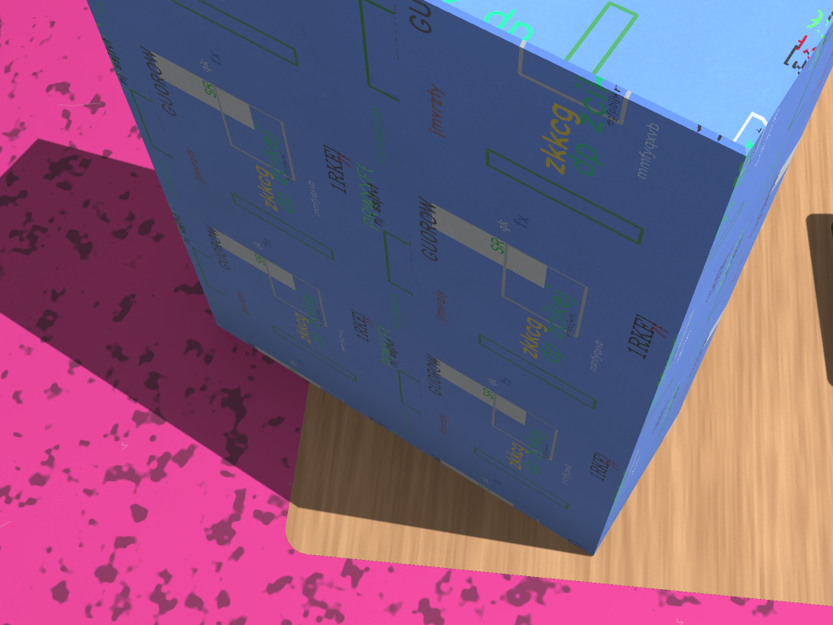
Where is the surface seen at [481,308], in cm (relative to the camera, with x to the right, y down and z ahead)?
(1.5, -0.1, 25.8)

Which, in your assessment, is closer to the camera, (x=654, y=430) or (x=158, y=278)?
(x=654, y=430)

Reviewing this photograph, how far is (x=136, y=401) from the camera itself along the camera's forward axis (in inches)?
14.96

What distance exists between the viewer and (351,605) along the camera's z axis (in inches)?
13.66

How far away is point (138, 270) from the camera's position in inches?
15.87

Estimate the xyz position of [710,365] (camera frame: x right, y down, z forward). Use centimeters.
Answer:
(9.7, 1.8, 38.0)

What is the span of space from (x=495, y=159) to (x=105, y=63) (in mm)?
284

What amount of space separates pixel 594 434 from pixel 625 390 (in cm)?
3.1

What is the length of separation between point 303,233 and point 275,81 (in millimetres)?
60

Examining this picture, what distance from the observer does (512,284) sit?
0.241 metres

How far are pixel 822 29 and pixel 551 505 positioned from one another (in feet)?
0.623

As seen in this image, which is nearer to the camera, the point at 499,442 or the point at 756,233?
the point at 756,233

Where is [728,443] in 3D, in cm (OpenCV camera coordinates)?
(9.9, 4.2, 36.7)

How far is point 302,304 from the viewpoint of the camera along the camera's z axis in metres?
0.325

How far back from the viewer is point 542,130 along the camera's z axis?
191 mm

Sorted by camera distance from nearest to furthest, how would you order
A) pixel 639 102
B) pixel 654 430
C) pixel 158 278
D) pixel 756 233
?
pixel 639 102, pixel 756 233, pixel 654 430, pixel 158 278

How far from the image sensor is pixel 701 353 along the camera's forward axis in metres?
0.314

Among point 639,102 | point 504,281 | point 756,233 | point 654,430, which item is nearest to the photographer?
point 639,102

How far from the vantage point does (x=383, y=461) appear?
0.368 metres

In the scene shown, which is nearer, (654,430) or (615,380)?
(615,380)

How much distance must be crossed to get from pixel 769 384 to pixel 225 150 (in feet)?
0.656

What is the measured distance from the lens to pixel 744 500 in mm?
358

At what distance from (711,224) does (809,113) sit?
56mm
